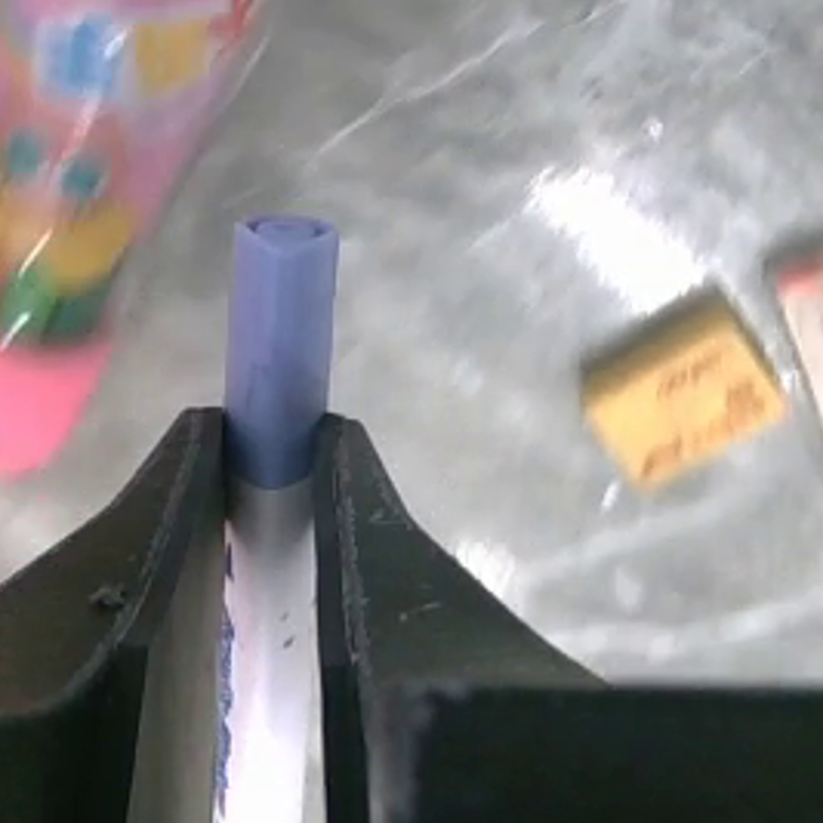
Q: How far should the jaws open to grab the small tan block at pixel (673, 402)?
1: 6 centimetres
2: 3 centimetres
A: 2
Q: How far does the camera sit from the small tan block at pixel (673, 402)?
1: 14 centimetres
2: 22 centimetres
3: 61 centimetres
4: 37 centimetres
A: 2
